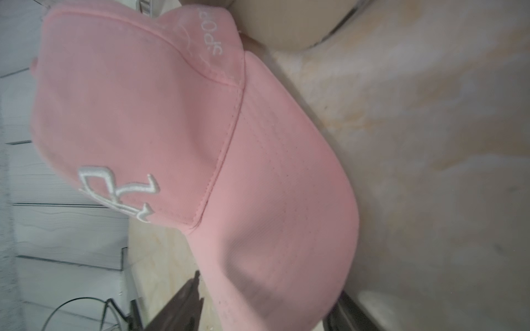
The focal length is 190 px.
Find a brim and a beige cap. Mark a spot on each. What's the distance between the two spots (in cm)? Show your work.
Brim: at (302, 193), depth ≈ 8.6 cm
Beige cap: at (288, 24), depth ≈ 9.9 cm
Offset in the image plane ≈ 8.4 cm
Depth offset = 9.9 - 8.6 = 1.3 cm
Straight-line distance = sqrt(offset in the image plane^2 + depth offset^2) = sqrt(8.4^2 + 1.3^2) = 8.5 cm
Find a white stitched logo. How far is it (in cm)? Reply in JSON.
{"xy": [87, 171], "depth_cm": 8.7}
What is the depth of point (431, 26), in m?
0.063
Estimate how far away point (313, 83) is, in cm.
9.6
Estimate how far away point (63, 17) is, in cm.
8.0
